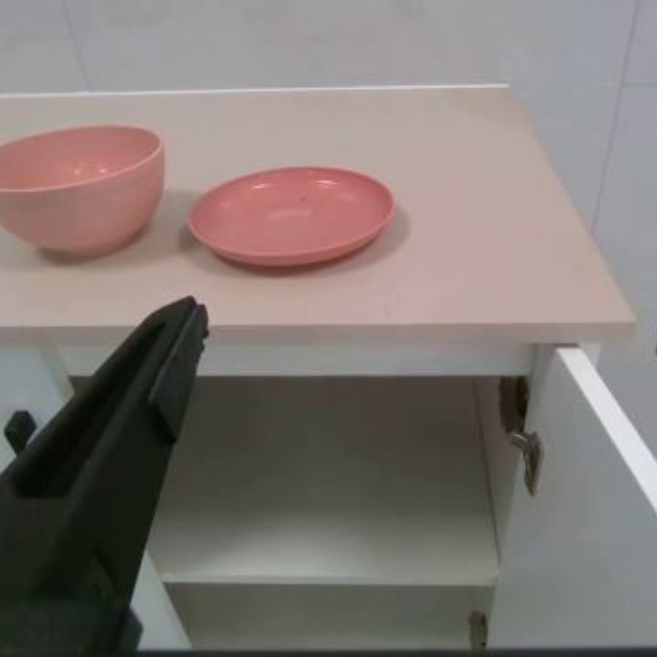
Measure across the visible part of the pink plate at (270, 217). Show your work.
True size: about 16.4 cm
Opposite edges: (190, 217), (389, 217)
Size in the image = 389 - 190 = 199 px
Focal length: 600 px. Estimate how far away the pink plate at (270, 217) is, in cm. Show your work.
Depth = focal length * true size / size in the image = 600 * 16.4 / 199 = 49.4 cm
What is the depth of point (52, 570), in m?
0.069
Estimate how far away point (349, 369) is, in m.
0.453
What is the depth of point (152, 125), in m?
0.731
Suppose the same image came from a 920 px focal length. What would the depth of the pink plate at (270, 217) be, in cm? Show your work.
Depth = focal length * true size / size in the image = 920 * 16.4 / 199 = 75.8 cm
